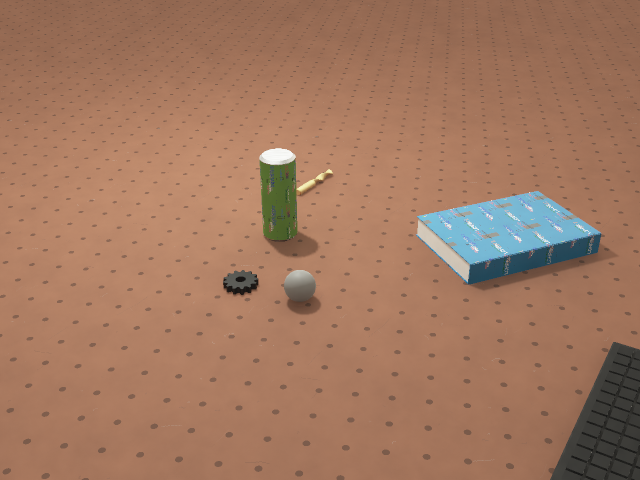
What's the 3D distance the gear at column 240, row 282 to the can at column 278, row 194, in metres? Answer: 0.152 metres
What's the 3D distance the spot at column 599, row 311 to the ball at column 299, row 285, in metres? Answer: 0.394 metres
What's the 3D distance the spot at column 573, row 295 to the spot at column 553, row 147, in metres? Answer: 0.518 metres
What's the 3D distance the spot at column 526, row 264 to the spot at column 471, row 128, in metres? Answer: 0.546 metres
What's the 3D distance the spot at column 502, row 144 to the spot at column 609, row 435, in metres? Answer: 0.805 metres
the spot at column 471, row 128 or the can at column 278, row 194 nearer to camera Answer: the can at column 278, row 194
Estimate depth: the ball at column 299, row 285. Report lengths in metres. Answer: 0.990 metres
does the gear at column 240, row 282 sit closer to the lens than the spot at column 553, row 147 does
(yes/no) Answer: yes
